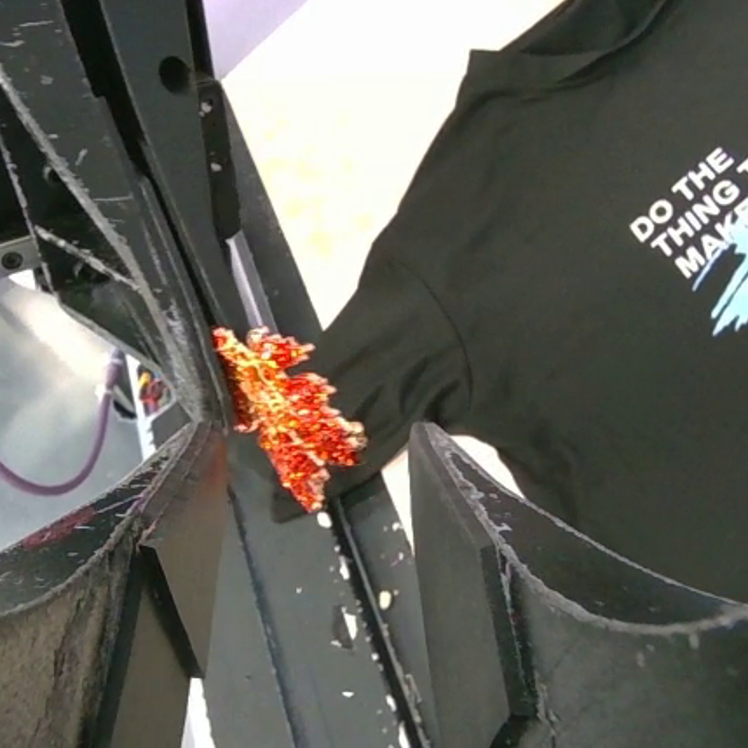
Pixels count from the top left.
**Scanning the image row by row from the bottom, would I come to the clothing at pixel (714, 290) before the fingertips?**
no

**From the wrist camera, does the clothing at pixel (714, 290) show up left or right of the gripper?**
right

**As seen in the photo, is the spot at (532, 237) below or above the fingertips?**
above

